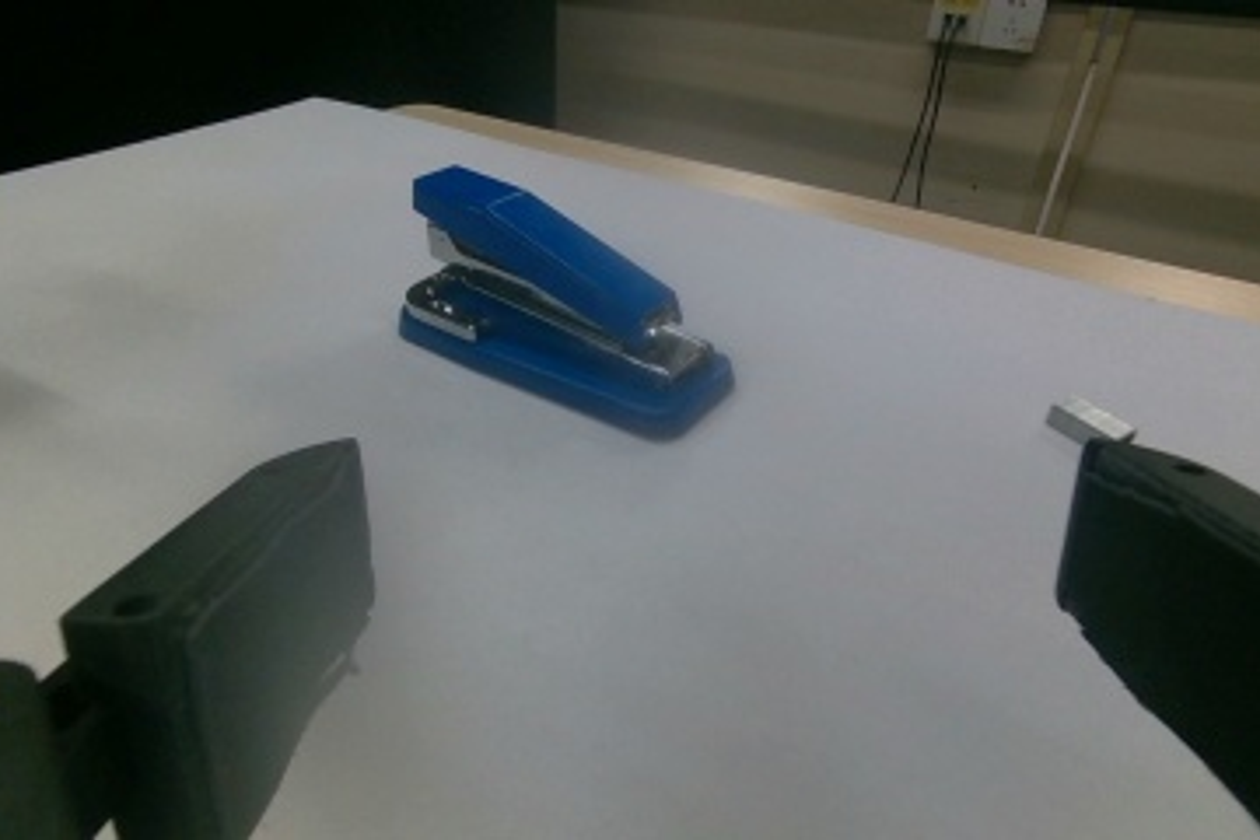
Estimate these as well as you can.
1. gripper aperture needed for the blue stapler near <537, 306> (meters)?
It measures about 0.059 meters.
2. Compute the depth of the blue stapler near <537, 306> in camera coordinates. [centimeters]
It's roughly 28.0 centimeters from the lens.
